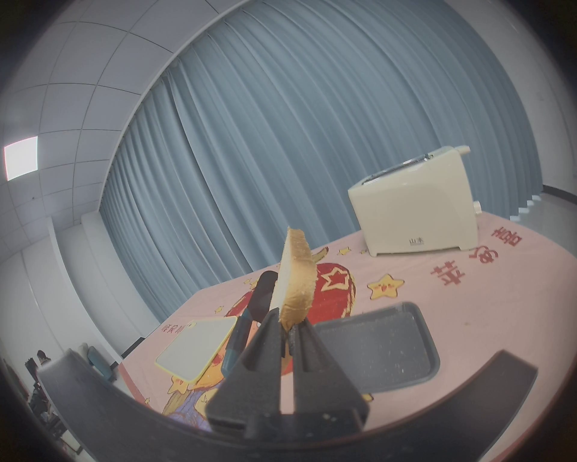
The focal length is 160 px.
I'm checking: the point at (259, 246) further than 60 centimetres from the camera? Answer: Yes
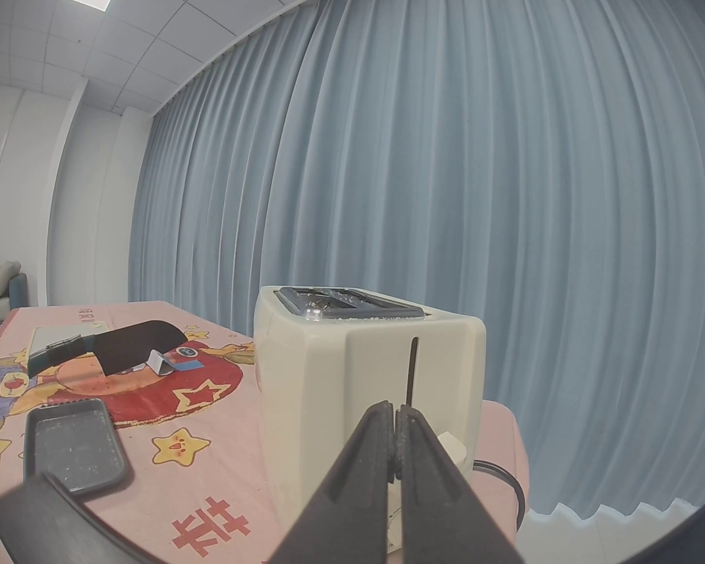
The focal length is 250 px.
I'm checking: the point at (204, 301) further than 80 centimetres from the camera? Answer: Yes
